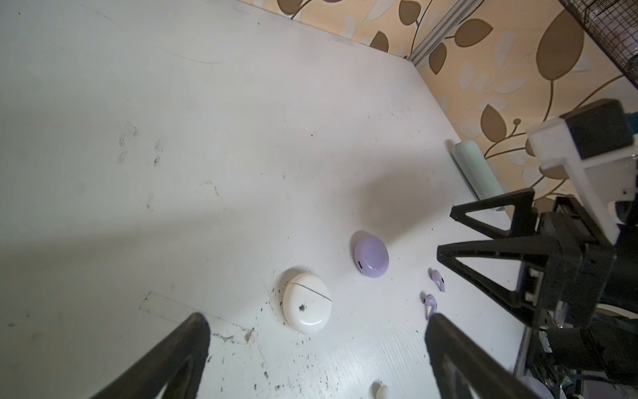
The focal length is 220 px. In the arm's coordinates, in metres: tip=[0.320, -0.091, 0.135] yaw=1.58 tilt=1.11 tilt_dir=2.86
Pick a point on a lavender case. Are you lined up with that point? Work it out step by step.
Lavender case: at (371, 255)
Going straight down, the gripper lands at: (242, 339)
Gap right in the picture ≈ 0.148 m
Gap up in the picture ≈ 0.087 m
Picture right, in the arm's axes = (cos(yaw), sin(yaw)) = (cos(1.58), sin(1.58)) = (-0.009, 1.000)
Picture up, in the arm's axes = (-sin(yaw), cos(yaw)) = (-1.000, -0.009)
Move = gap right · picture right + gap up · picture up = 0.148 · (-0.009, 1.000) + 0.087 · (-1.000, -0.009) = (-0.088, 0.147) m
Goal = tip + move = (0.320, -0.091) + (-0.088, 0.147) = (0.232, 0.056) m
Length of the move = √((-0.088)² + 0.147²) = 0.171 m
Lined up (within 0.02 m)? 0.171 ≥ 0.02, so no
